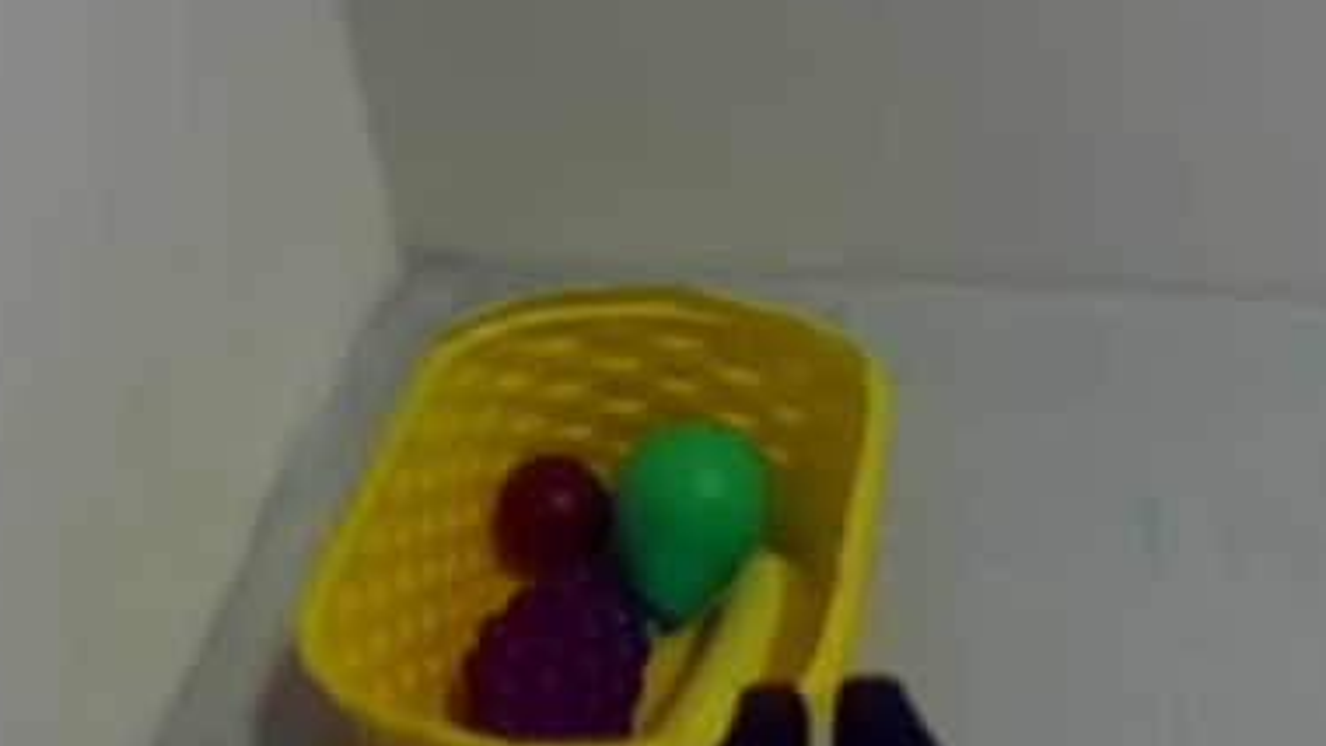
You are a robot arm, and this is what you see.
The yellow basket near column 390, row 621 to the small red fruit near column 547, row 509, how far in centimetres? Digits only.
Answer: 9.1
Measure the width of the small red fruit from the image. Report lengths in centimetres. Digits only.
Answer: 5.0
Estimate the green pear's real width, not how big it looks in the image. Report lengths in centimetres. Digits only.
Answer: 6.8
